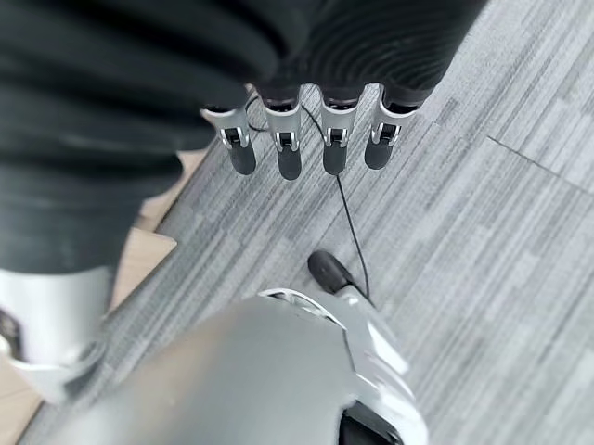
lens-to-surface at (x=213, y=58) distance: 0.063 meters
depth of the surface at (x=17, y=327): 0.094 meters
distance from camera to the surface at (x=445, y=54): 0.073 meters
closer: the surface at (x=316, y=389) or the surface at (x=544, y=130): the surface at (x=316, y=389)
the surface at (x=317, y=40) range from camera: 0.068 meters
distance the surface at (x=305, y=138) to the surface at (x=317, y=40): 0.653 meters
